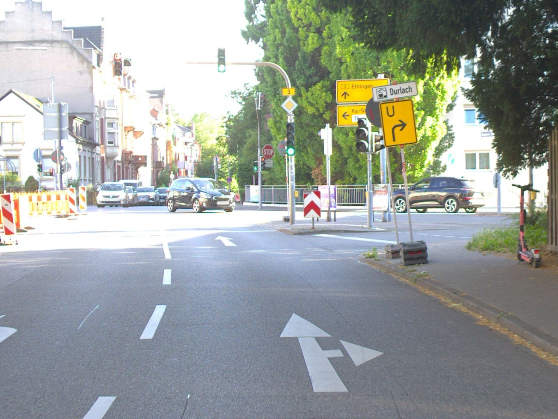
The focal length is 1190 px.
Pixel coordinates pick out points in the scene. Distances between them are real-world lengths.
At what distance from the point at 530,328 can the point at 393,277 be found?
5284 millimetres

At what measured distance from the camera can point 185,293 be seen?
47.4 feet

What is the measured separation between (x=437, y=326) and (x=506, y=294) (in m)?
2.15

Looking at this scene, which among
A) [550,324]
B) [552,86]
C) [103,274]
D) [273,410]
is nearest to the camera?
[273,410]

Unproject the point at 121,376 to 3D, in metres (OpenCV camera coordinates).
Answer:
(-1.15, 1.21, 8.74)

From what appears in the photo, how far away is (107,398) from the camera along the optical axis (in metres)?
7.90

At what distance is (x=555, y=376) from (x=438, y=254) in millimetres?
10468

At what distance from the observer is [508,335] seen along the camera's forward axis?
1078 cm

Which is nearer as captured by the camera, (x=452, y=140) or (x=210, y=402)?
(x=210, y=402)

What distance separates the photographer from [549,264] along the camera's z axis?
16.4 metres

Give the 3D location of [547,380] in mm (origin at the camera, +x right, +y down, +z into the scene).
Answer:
(1910, 1207, 8474)

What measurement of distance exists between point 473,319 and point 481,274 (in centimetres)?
379

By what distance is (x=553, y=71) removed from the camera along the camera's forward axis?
2109 centimetres

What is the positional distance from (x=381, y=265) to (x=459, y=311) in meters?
6.17

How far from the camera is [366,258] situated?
20.0 meters

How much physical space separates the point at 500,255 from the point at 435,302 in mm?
5198

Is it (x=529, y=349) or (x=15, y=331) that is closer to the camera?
(x=529, y=349)

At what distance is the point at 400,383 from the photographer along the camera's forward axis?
27.5ft

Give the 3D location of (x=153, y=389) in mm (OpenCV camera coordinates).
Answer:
(-864, 1233, 8279)

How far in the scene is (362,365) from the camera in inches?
363

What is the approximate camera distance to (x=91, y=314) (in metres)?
12.3

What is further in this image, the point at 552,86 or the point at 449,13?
the point at 552,86

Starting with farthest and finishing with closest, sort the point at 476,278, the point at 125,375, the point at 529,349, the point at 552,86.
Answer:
the point at 552,86 > the point at 476,278 > the point at 529,349 > the point at 125,375
